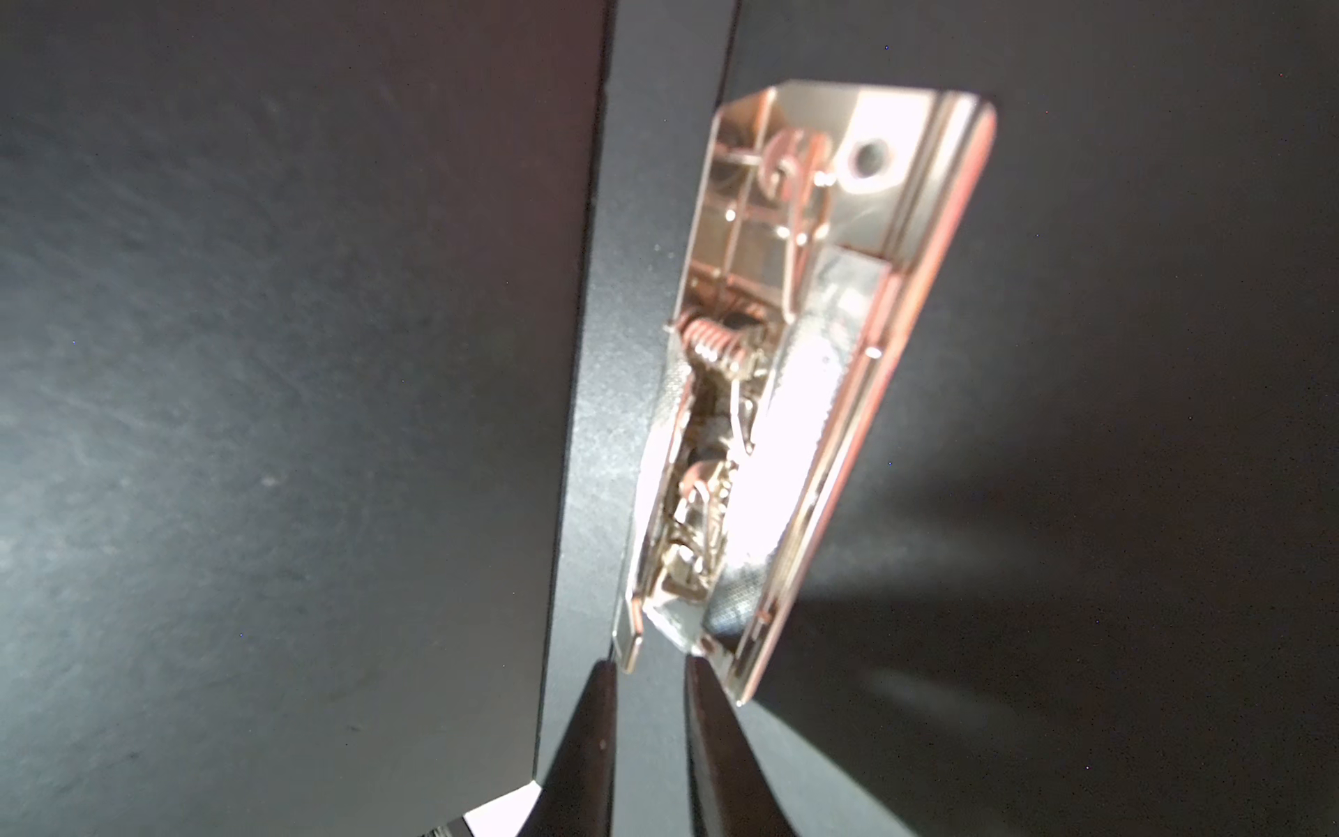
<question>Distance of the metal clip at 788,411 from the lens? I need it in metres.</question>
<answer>0.076</answer>
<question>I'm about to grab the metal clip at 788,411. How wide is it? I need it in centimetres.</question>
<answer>3.8</answer>
